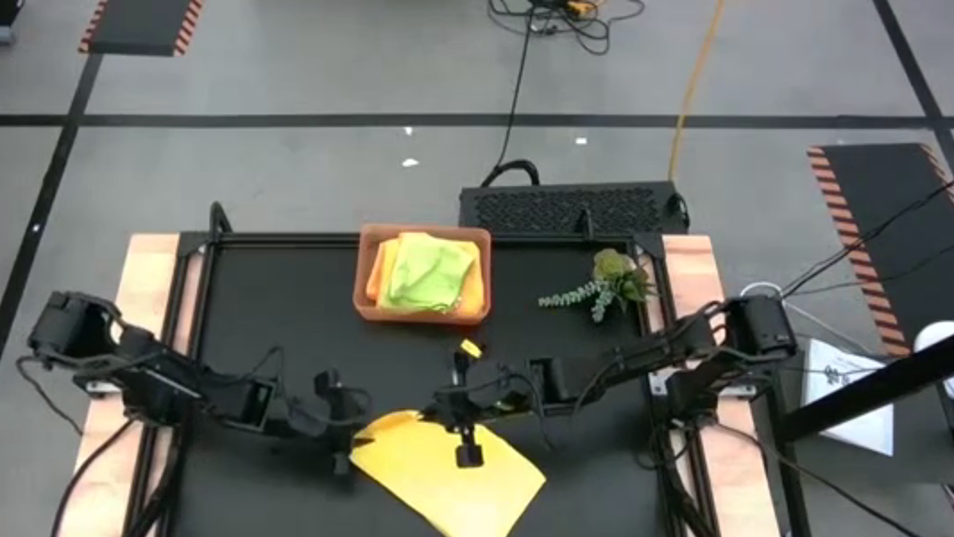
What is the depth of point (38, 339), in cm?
66.1
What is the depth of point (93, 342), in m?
0.722
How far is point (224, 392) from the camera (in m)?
0.803
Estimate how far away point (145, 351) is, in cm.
70.3
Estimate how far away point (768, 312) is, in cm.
67.3
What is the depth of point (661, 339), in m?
0.703
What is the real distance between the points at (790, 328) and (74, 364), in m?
0.844
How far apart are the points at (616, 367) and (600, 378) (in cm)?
2.6
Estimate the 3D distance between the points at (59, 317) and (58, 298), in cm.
2.7
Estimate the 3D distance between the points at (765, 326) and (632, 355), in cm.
15.0
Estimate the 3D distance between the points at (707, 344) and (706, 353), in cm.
1.3
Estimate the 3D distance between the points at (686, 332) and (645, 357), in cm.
5.8
